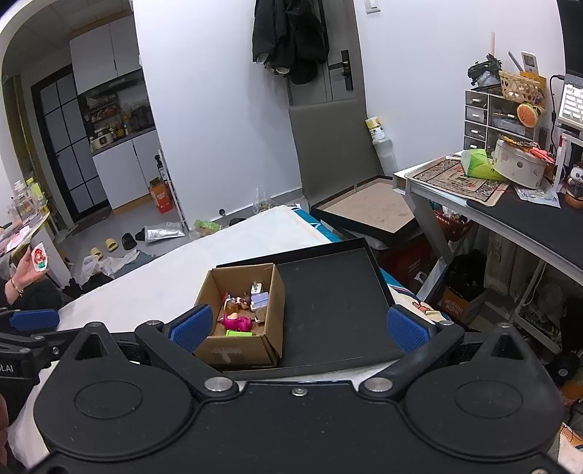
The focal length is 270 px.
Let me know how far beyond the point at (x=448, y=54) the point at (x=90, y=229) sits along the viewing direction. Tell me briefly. 1.69 metres farther.
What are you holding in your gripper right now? Nothing
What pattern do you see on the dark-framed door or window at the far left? A grid of panes
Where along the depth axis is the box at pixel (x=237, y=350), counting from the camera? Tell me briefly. Roughly 0.43 metres from the viewpoint.
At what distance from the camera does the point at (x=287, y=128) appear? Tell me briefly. It's roughly 1.83 metres from the lens.
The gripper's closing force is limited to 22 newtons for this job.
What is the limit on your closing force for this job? Your closing force is limited to 22 newtons.
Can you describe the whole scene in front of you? You are looking across a white table in a cluttered room, with an open cardboard box of small colourful items sitting on it beside a dark mat. Behind the table are white walls, a grey door and a kitchen area on the left. On the right, another table is covered with assorted household things.
